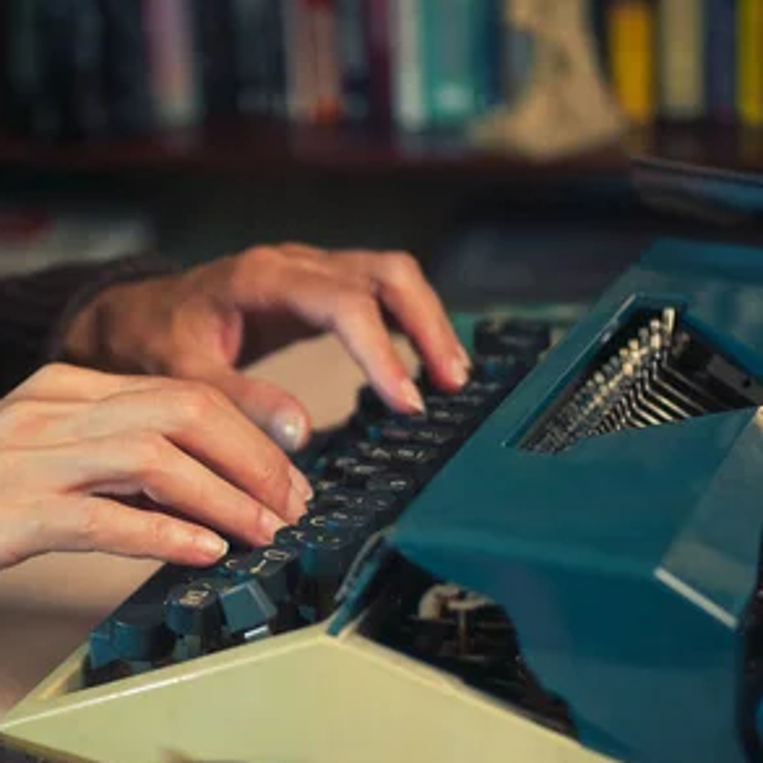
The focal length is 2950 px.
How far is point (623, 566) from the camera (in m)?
0.75
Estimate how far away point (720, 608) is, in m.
0.74
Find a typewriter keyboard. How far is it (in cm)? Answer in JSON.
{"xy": [324, 532], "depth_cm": 84.4}
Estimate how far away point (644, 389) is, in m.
0.95
